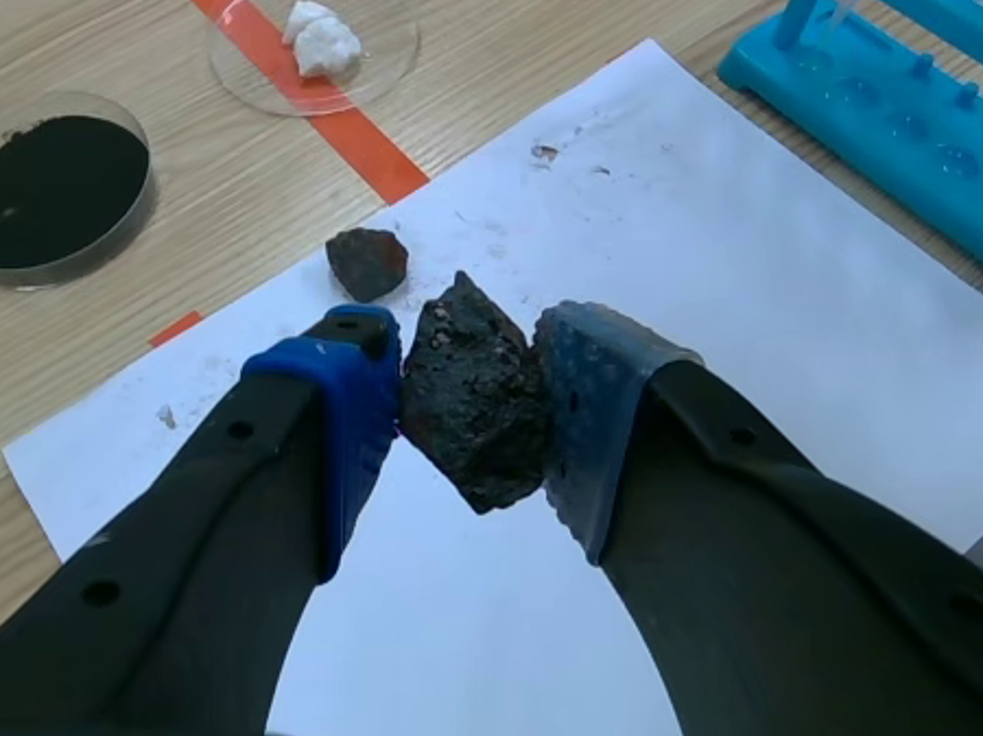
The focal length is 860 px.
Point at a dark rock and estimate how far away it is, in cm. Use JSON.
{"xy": [475, 376], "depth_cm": 13.3}
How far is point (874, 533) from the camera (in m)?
0.08
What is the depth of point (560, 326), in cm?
12.9
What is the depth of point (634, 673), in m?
0.24
